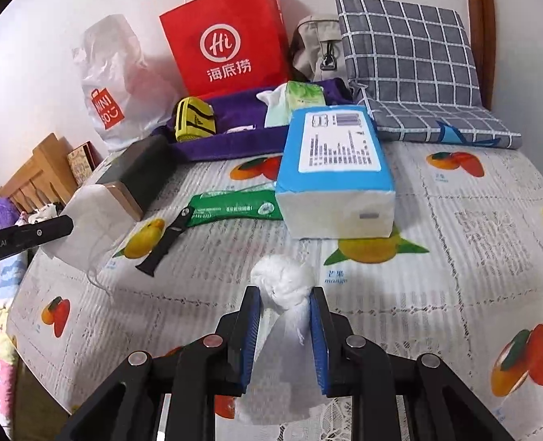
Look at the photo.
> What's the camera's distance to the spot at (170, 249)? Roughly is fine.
24 cm
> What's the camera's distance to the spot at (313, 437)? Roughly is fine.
10 cm
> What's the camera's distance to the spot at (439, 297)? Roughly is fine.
14 cm
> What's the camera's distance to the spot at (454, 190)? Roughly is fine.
21 cm
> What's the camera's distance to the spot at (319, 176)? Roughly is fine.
18 cm
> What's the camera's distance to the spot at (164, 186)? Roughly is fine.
34 cm
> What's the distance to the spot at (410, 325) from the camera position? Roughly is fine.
14 cm
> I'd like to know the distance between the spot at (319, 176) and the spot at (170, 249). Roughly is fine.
17 cm
